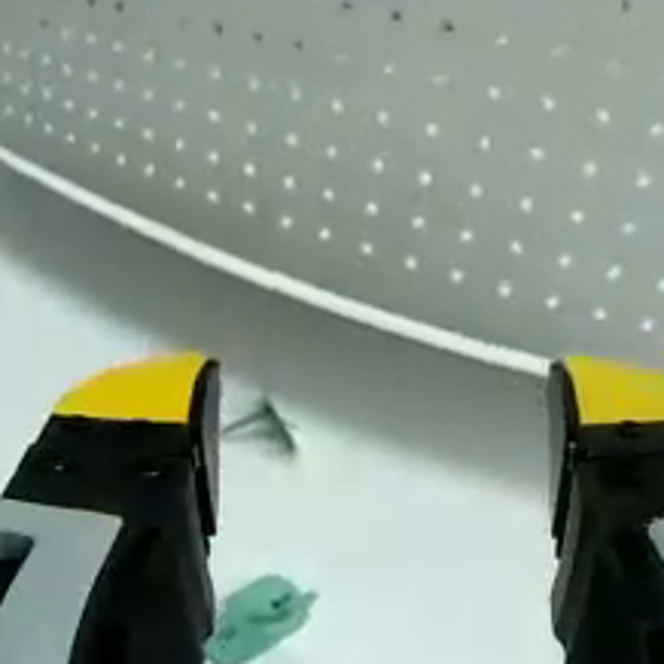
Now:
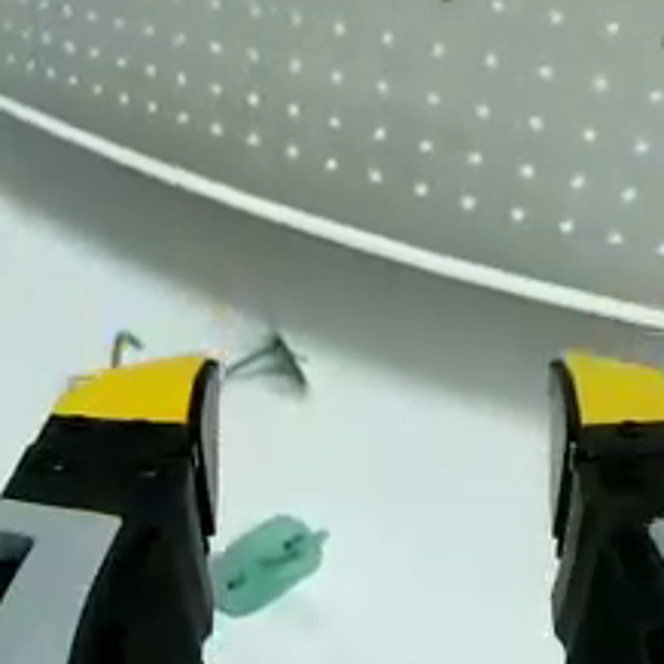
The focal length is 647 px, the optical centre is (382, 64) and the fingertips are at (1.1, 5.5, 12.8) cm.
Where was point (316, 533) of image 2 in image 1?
[305, 594]
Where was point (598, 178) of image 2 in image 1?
[585, 256]
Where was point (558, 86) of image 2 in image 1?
[549, 169]
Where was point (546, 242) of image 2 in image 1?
[533, 317]
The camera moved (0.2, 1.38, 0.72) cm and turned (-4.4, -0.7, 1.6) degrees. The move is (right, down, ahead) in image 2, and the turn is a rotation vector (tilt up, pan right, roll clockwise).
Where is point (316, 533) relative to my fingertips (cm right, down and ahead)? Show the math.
Match in image 1: (305, 594)
Lens distortion: too large to triangulate
Estimated depth ≈ 18.8 cm
Right of the camera ≈ -2.4 cm
Down from the camera ≈ 17.0 cm
Offset = (right, down, depth) − fingertips = (-2.4, 17.0, 18.8) − (1.1, 5.5, 12.8) = (-3.5, 11.5, 6.0) cm
Between the fingers? no
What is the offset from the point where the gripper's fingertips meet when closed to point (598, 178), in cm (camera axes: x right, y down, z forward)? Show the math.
Match in image 1: (585, 256)
Lens distortion: too large to triangulate
Estimated depth ≈ 29.4 cm
Right of the camera ≈ 10.3 cm
Down from the camera ≈ 5.5 cm
Offset = (right, down, depth) − fingertips = (10.3, 5.5, 29.4) − (1.1, 5.5, 12.8) = (9.2, 0.0, 16.6) cm
Between the fingers? no
